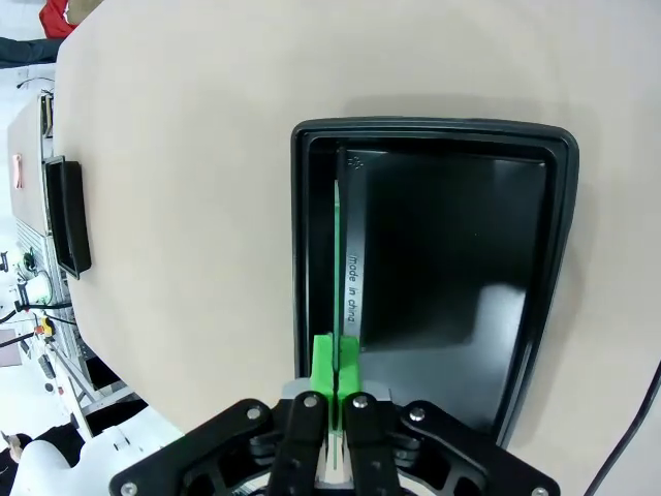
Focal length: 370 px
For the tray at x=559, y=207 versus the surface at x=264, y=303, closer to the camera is the tray at x=559, y=207.
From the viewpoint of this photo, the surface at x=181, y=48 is twenty-seven centimetres away.
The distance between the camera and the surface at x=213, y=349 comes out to thirty-four centimetres.
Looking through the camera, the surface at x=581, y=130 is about fourteen centimetres away.
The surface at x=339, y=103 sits twenty centimetres from the camera.
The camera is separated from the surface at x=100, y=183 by forty-one centimetres.
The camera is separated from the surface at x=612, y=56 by twelve centimetres.
